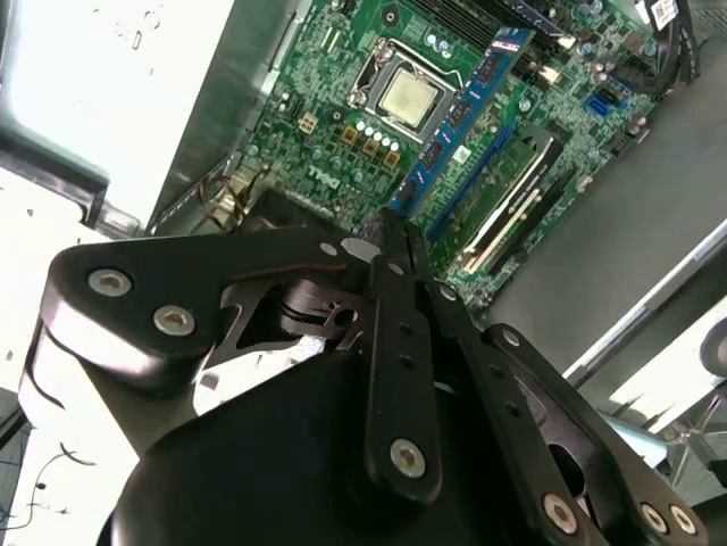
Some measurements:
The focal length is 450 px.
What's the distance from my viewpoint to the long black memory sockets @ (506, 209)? 29 cm.
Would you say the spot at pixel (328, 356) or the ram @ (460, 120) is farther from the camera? The ram @ (460, 120).
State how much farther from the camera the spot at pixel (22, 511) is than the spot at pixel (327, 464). 168 cm.
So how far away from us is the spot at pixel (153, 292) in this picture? 8 cm.
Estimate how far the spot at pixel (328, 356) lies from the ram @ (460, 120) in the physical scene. 12 cm.
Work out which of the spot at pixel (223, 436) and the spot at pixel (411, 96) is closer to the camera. The spot at pixel (223, 436).
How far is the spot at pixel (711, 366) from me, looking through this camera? 44 cm.
